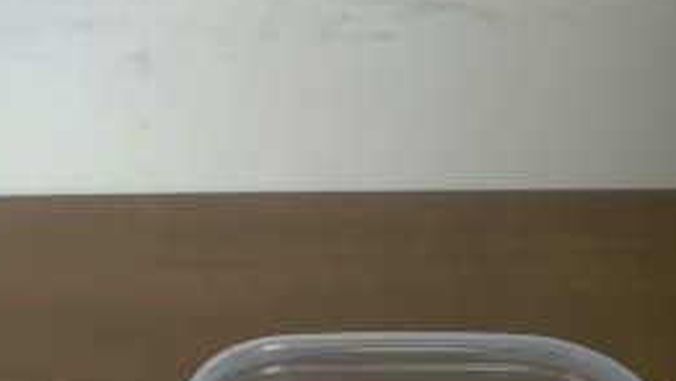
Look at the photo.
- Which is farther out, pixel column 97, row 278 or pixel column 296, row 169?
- pixel column 296, row 169
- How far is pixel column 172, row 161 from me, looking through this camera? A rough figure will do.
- 62 cm
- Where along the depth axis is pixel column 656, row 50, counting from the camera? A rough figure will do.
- 61 cm
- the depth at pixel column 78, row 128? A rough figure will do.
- 60 cm
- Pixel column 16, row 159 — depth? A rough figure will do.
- 61 cm
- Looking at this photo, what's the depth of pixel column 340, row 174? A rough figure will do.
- 63 cm
